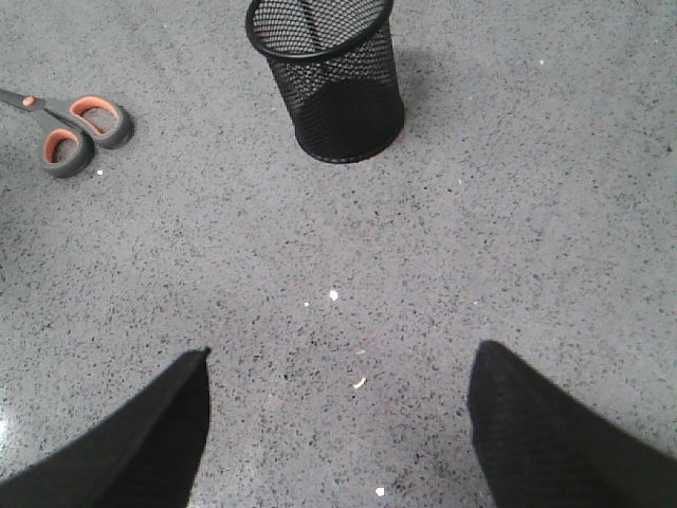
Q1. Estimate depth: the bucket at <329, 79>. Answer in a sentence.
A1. That's 30.0 centimeters.

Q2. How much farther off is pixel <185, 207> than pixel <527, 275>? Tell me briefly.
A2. 7.7 centimeters farther.

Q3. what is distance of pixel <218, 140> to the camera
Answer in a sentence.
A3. It's 40.1 centimeters away.

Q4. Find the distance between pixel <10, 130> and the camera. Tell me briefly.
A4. About 45.8 centimeters.

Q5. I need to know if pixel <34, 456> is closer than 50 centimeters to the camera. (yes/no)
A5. Yes

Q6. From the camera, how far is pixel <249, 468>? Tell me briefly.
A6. Looks like 27.0 centimeters.

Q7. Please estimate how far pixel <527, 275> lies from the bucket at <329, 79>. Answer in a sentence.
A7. I get 15.9 centimeters.

